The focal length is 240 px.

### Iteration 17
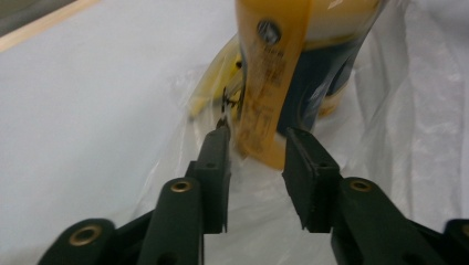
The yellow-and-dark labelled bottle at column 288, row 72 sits 11cm from the camera.

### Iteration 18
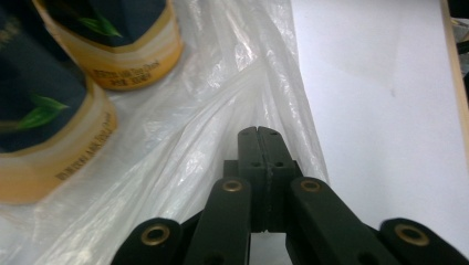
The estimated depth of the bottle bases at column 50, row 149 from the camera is 8cm.
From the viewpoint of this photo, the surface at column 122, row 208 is 10cm away.
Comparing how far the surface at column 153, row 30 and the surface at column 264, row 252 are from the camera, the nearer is the surface at column 264, row 252.

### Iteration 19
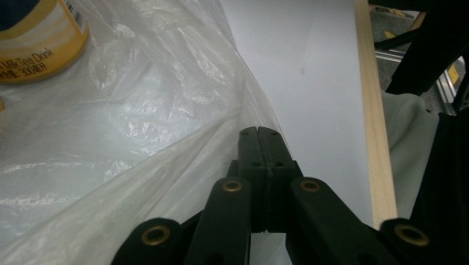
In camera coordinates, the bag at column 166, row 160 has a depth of 9cm.

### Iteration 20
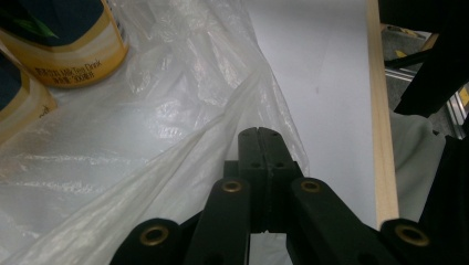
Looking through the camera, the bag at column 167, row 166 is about 10cm away.
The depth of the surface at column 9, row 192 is 10cm.
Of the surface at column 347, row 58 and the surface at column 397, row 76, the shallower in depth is the surface at column 347, row 58.
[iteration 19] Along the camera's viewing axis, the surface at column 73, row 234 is 8cm out.
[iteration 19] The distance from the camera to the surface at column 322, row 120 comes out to 13cm.
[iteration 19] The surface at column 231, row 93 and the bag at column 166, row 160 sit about 5cm from each other.
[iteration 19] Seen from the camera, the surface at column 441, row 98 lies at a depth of 91cm.
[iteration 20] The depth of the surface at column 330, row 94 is 16cm.
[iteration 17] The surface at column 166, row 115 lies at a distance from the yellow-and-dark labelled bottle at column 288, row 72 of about 14cm.
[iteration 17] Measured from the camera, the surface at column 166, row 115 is 21cm away.
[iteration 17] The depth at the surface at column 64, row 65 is 25cm.
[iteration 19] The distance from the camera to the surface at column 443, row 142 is 23cm.
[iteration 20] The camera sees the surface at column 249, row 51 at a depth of 17cm.
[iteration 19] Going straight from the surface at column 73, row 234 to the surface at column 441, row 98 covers 119cm.
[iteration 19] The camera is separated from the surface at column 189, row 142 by 9cm.
